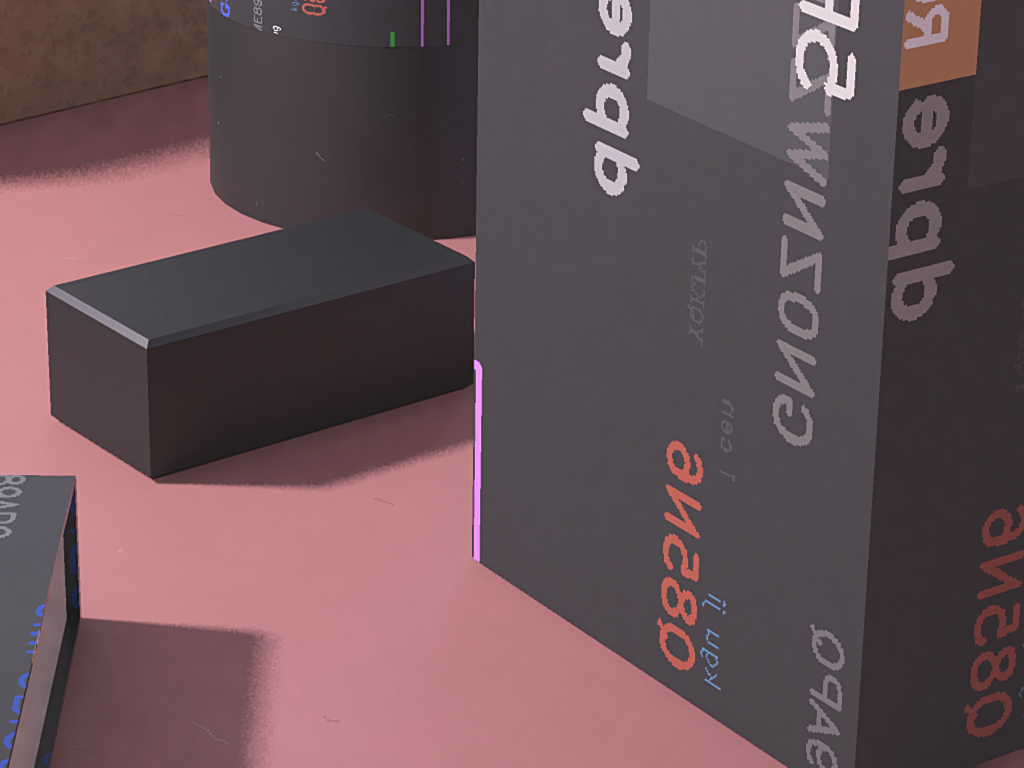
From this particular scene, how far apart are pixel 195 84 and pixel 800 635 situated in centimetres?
32.6

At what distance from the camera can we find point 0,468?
550mm

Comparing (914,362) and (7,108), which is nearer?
(914,362)

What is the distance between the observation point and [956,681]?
454 millimetres

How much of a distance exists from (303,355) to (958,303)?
15.8 cm

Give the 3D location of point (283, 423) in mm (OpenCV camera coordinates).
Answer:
(-39, 7, 559)

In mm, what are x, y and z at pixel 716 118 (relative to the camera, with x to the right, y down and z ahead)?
(27, -36, 442)

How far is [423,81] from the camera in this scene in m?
0.639

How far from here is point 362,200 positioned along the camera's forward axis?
0.648m

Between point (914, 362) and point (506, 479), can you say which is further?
point (506, 479)

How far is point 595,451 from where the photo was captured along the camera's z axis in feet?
1.588

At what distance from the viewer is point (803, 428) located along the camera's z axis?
0.441 metres

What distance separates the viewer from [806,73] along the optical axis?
42.4cm

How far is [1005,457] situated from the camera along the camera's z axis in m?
0.444

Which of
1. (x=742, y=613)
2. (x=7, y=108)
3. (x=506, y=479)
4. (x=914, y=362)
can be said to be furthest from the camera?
(x=7, y=108)

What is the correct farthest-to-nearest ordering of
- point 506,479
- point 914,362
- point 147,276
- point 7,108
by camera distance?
point 7,108, point 147,276, point 506,479, point 914,362

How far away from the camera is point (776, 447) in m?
0.447

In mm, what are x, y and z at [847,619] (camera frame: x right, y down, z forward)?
(45, 32, 442)

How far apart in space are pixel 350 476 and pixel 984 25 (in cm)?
17.1

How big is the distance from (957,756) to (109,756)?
0.388ft

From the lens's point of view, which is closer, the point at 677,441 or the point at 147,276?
the point at 677,441

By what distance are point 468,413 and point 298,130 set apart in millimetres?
97

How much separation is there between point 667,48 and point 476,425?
3.36 inches
